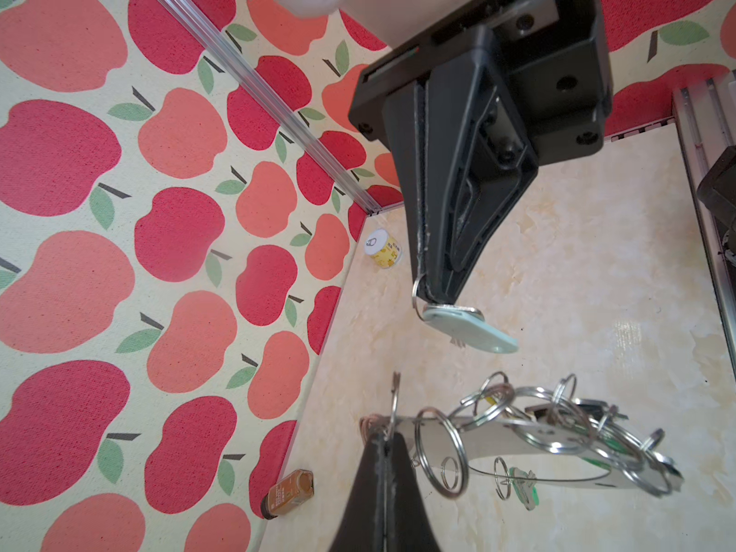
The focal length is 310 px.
In this picture, how far from the camera is the pale whitish-mint plastic tag located at (470, 329)? 0.122 metres
What distance is the surface at (513, 135) from the camera at? 0.124 metres
Let me know the depth of the surface at (386, 189). 0.943 metres
